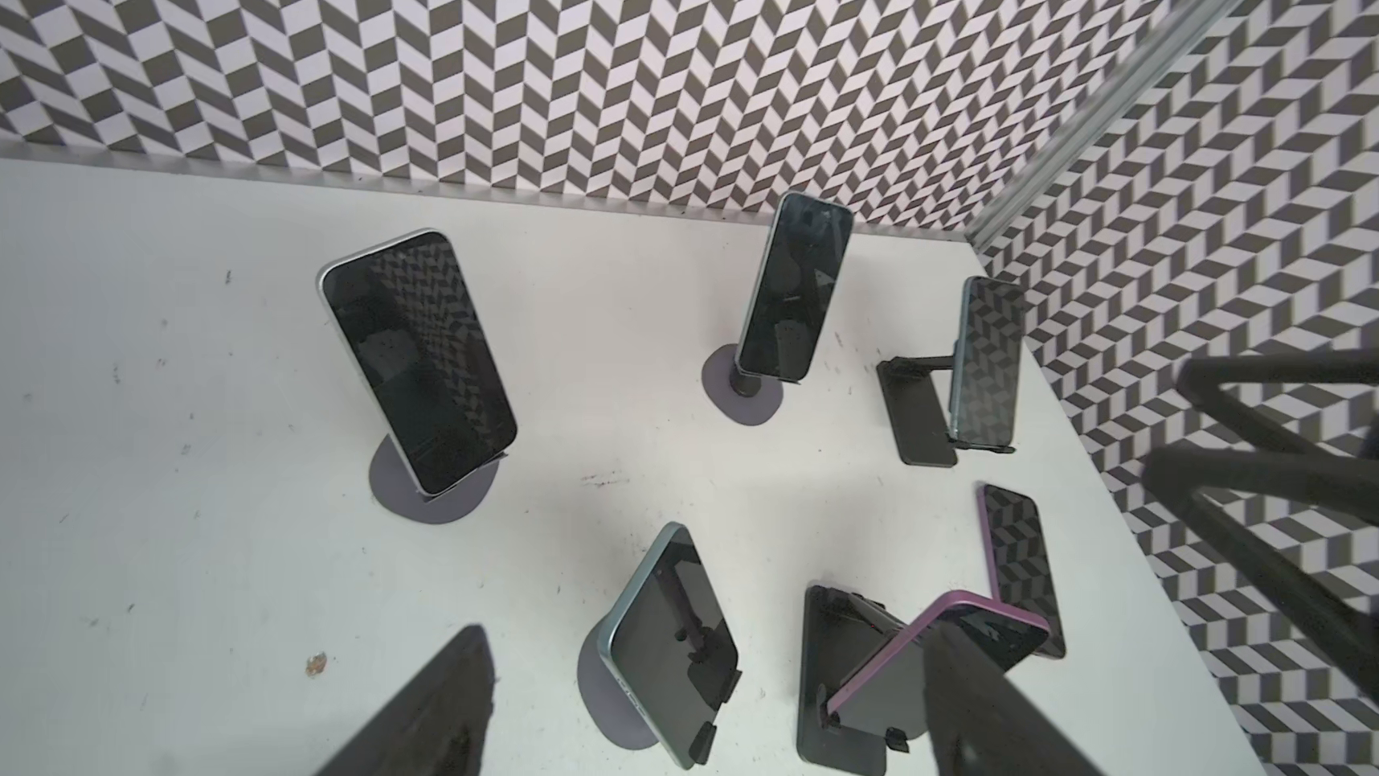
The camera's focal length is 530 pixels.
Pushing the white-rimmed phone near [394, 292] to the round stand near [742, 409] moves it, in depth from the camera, farther
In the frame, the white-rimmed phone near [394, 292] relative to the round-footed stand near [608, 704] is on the left.
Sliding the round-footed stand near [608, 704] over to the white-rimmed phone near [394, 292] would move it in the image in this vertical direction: up.
